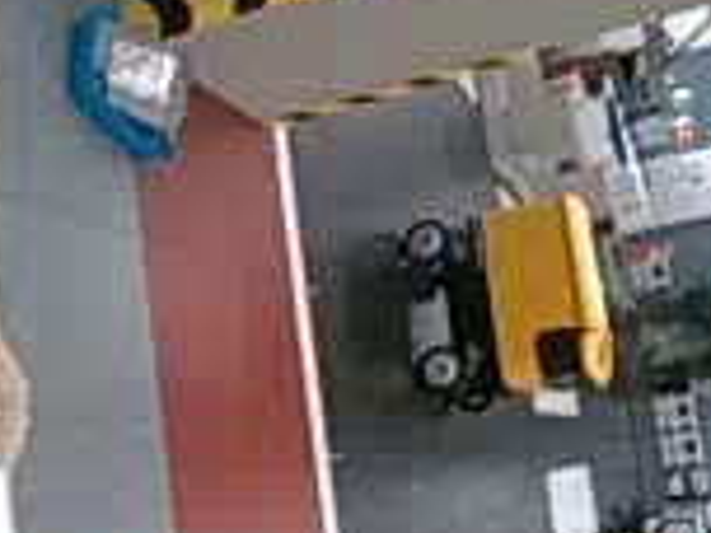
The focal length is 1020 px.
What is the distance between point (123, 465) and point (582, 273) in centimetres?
237.7

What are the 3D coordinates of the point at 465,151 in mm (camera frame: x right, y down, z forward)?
(623, -656, 6011)

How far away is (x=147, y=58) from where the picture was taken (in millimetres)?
2149

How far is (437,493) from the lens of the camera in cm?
411.2

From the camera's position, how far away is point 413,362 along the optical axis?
413.3 centimetres

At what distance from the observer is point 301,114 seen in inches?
119.47

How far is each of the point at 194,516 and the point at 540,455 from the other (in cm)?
450.2

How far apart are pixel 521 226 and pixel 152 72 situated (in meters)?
2.206

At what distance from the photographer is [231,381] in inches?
100.03

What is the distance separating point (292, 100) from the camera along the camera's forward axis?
2.875 meters

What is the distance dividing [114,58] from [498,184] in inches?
194.16

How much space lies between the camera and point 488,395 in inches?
170.03

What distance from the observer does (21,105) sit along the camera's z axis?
1.904 metres

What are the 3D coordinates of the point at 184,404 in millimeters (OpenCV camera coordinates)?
(-393, 316, 2285)

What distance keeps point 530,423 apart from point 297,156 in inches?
140.98

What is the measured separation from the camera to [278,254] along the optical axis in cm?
300.8

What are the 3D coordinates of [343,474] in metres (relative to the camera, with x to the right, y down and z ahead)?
(-0.042, 0.654, 3.149)
